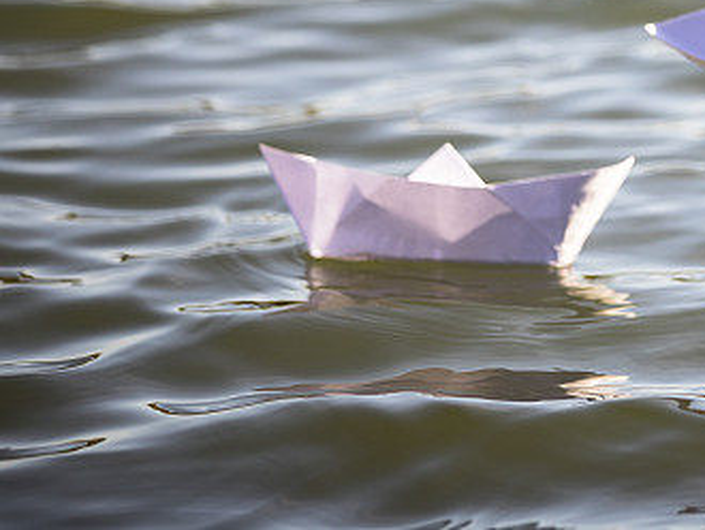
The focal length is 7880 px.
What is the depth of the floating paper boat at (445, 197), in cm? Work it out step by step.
Edges: (260, 153), (634, 167)
True size: about 26.8 cm
Size in pixels = sqrt((634 - 260)^2 + (167 - 153)^2) = 374 px
Depth = focal length * true size / size in pixels = 7880 * 26.8 / 374 = 564.7 cm
